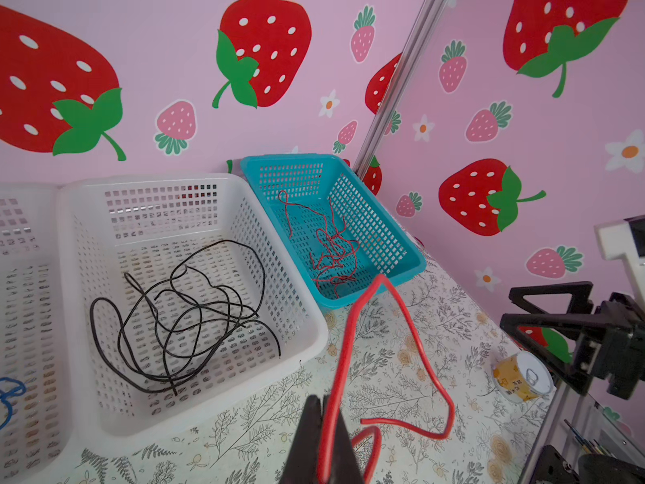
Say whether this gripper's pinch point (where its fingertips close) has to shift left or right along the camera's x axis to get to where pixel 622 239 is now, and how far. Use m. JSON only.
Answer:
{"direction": "right", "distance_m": 0.263}

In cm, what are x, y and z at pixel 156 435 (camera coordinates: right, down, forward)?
(-14.8, 16.2, 23.5)

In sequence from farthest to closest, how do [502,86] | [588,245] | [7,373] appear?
[502,86] > [588,245] > [7,373]

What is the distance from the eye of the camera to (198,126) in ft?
1.689

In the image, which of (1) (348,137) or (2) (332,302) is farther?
(1) (348,137)

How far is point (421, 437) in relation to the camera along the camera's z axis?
0.413 meters

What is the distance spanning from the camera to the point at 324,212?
2.250 feet

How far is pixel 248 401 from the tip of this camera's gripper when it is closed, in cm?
33.6

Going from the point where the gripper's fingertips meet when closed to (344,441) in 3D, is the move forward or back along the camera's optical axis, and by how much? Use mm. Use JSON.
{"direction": "back", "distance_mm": 23}

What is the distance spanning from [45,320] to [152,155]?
11.34 inches

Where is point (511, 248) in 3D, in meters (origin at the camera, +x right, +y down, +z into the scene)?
(0.442, 0.015, 0.629)

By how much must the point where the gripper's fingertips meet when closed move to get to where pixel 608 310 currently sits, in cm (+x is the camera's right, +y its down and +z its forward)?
(26.2, 0.4, 15.2)

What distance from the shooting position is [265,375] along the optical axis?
29.7cm

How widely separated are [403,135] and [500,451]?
0.698m

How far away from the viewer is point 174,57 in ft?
1.398

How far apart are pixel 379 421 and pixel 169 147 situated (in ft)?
1.818

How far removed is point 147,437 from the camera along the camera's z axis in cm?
23.2

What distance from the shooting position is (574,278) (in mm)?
553

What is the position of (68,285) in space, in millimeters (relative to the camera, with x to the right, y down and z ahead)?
(-274, 44, 290)

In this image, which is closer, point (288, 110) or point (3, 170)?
point (3, 170)

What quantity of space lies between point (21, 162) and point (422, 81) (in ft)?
2.617

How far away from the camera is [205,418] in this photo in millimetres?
255

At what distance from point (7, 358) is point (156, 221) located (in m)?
0.239

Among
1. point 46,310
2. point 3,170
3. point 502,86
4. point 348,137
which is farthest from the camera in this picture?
point 348,137

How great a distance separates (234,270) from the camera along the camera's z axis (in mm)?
492

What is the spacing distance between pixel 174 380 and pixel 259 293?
0.557ft

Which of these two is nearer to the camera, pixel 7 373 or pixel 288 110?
pixel 7 373
